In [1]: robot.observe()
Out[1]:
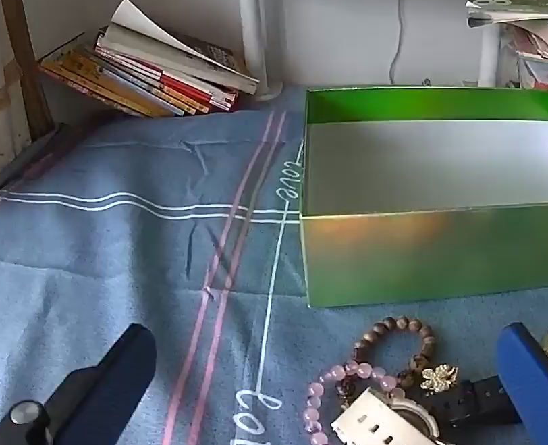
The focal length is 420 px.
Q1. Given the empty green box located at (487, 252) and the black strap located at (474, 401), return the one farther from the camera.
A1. The empty green box

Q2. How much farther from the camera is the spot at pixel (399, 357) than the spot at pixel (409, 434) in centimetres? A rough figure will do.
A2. About 10 cm

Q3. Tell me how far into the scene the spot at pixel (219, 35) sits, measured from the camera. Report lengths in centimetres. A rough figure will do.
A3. About 61 cm

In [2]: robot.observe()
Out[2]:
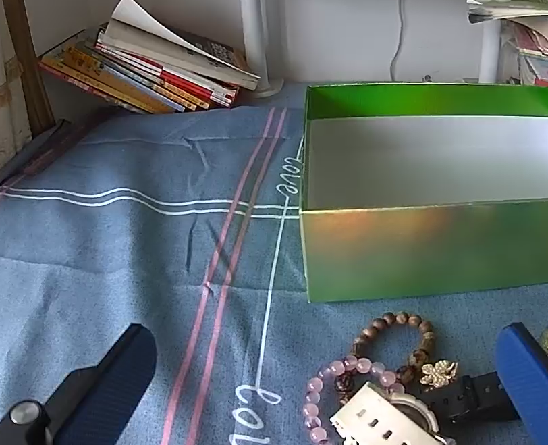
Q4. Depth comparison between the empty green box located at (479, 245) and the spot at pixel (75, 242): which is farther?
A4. The spot at pixel (75, 242)

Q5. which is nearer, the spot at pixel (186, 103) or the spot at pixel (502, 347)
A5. The spot at pixel (502, 347)

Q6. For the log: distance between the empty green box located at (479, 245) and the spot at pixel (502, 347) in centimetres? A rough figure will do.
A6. About 14 cm

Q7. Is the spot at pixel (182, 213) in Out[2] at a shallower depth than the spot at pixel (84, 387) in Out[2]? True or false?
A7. False

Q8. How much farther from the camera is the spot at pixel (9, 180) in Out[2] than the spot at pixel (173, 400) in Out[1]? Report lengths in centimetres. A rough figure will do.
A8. 25 cm

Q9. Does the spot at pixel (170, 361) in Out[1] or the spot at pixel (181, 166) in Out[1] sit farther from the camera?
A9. The spot at pixel (181, 166) in Out[1]

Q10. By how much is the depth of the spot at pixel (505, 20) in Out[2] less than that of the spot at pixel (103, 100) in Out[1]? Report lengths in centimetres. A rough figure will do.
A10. 9 cm

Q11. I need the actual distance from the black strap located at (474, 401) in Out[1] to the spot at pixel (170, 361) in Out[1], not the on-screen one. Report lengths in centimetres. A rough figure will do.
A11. About 17 cm

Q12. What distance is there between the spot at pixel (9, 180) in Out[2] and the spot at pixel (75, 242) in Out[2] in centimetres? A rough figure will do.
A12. About 22 cm

